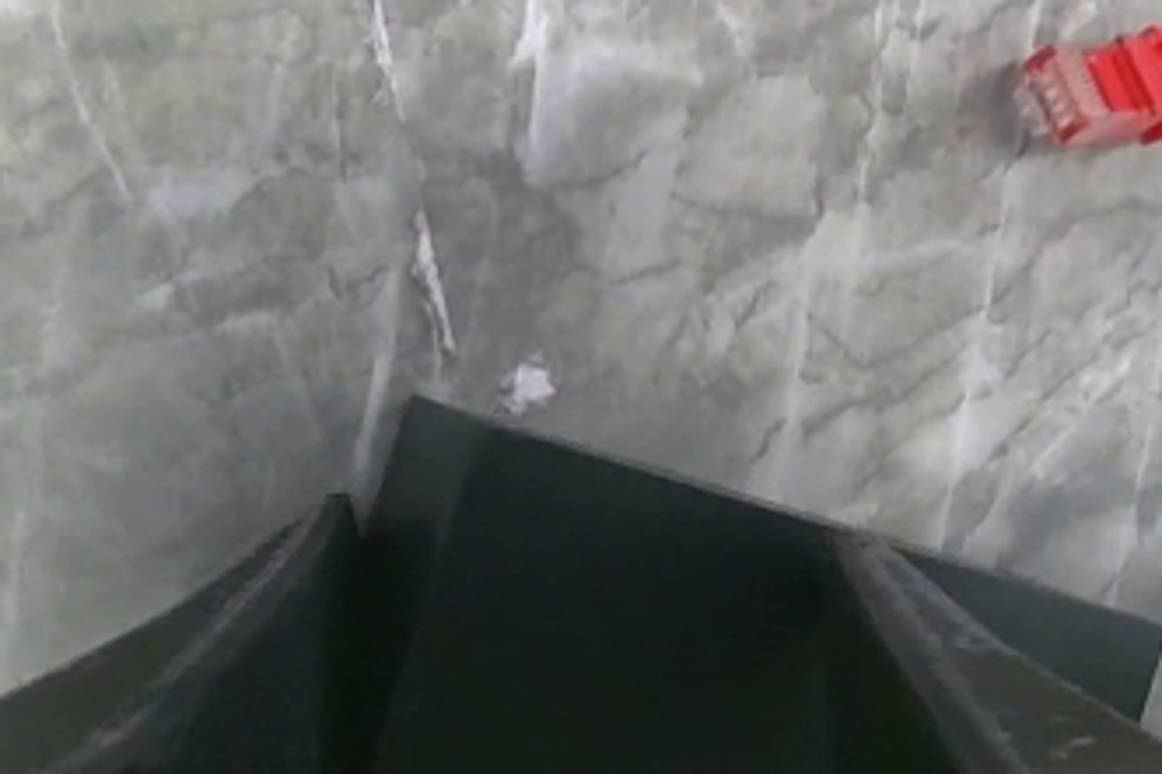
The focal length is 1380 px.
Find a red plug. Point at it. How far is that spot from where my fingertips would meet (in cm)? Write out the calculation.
Where the fingertips would meet: pixel (602, 557), depth ≈ 14.9 cm
Red plug: pixel (1156, 85), depth ≈ 18.4 cm
Ahead = object depth - fingertip depth = 18.4 - 14.9 = 3.5 cm
Right of the fingertips ≈ 7.3 cm
Down from the fingertips ≈ -5.9 cm
Straight-line distance = sqrt(ahead^2 + right^2 + down^2) = sqrt(3.5^2 + 7.3^2 + (-5.9)^2) = 10.0 cm
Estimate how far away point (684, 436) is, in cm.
17.2
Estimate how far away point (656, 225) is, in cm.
16.7
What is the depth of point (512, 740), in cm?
14.2
